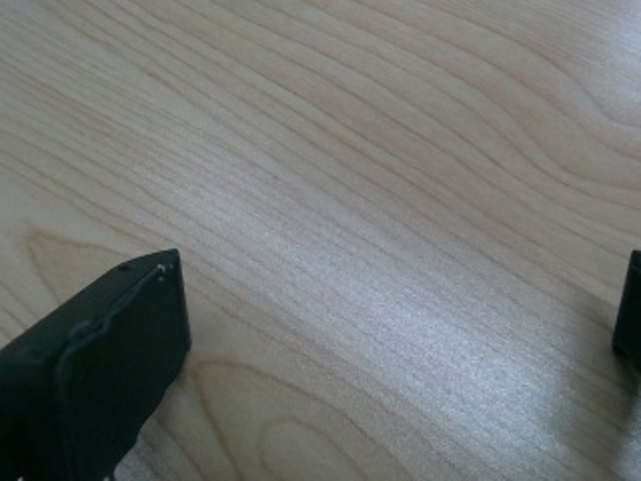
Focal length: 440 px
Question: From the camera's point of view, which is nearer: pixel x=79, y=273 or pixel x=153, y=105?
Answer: Pixel x=79, y=273.

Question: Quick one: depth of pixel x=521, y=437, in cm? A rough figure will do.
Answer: Approximately 8 cm.

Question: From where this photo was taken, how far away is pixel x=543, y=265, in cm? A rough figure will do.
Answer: Approximately 10 cm.

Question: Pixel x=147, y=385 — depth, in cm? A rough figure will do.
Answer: Approximately 7 cm.

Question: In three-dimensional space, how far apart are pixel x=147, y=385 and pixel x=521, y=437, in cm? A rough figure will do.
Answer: Approximately 7 cm.

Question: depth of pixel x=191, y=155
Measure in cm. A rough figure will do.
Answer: Approximately 12 cm.

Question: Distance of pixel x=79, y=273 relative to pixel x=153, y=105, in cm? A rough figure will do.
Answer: Approximately 5 cm.

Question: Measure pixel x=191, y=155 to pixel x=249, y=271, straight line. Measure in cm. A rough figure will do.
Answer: Approximately 4 cm.

